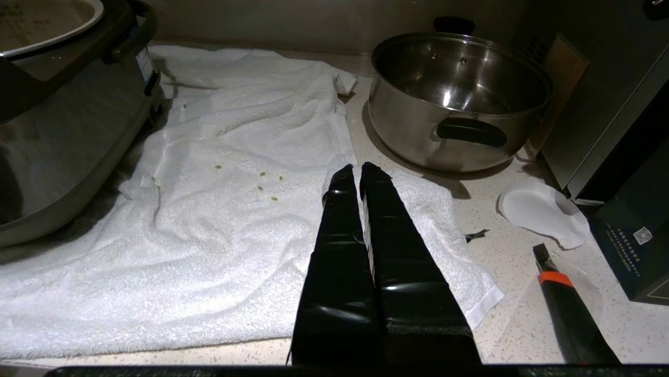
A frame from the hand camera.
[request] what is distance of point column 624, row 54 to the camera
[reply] Somewhere near 36.4 cm.
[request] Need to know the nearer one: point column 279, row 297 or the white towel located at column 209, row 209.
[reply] Pretty sure it's point column 279, row 297.
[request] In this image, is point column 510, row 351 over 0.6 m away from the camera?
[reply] No.
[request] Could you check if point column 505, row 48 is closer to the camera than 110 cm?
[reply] Yes.
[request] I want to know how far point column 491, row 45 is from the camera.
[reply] Close to 55.0 cm.
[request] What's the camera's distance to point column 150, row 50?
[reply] Its depth is about 64.8 cm.
